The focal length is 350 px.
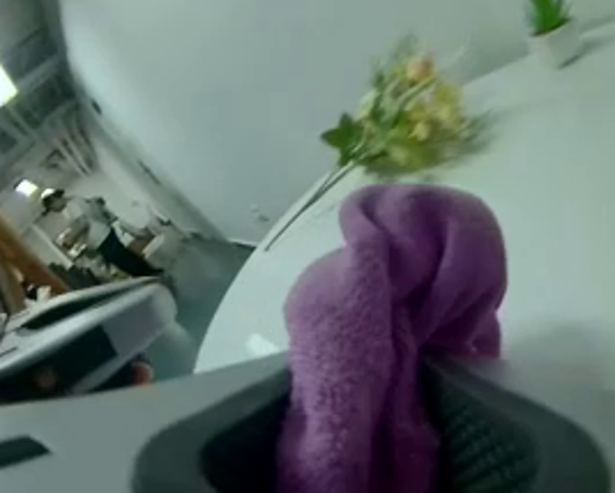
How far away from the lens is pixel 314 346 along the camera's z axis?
8.4cm

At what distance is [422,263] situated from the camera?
9.6 centimetres

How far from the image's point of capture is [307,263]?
0.404m

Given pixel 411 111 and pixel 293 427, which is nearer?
pixel 293 427

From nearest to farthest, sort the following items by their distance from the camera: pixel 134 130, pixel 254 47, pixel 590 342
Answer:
pixel 590 342 → pixel 254 47 → pixel 134 130

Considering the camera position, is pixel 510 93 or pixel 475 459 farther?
pixel 510 93

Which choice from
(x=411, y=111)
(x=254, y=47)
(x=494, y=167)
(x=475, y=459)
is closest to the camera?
(x=475, y=459)

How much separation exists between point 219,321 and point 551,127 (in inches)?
17.34

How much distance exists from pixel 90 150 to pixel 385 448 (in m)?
5.361

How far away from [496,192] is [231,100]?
42.25 inches

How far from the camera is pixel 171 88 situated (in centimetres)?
141.2

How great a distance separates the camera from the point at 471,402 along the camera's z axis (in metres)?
0.073

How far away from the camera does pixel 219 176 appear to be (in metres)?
1.844

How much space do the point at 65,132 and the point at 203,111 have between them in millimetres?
4025

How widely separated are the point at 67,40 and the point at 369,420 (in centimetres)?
306.9

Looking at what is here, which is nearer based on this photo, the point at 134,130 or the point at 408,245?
the point at 408,245

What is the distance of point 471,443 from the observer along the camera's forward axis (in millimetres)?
75

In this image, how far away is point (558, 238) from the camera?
18.8 centimetres

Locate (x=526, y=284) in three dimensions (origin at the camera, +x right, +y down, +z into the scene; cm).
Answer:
(13.1, 2.8, 18.8)

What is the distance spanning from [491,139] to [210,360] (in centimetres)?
39.3

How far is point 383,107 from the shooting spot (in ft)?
1.158

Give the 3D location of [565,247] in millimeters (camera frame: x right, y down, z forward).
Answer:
(157, 7, 180)

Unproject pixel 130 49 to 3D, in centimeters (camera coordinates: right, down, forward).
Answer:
(-86.4, -85.9, 141.4)
